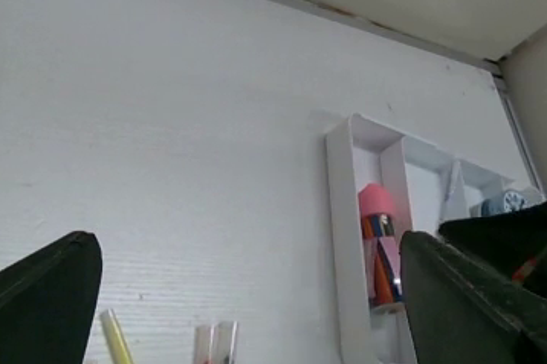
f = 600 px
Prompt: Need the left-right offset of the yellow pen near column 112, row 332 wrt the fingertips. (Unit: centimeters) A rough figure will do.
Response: 11 cm to the left

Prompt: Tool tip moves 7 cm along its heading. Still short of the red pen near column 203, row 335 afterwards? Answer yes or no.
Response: yes

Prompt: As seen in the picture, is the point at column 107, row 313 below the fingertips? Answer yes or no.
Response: yes

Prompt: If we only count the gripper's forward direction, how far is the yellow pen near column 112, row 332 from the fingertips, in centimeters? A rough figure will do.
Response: 11 cm

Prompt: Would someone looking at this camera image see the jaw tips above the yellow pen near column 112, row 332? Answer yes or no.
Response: yes

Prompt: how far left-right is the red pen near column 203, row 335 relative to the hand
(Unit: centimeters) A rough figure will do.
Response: 5 cm to the left

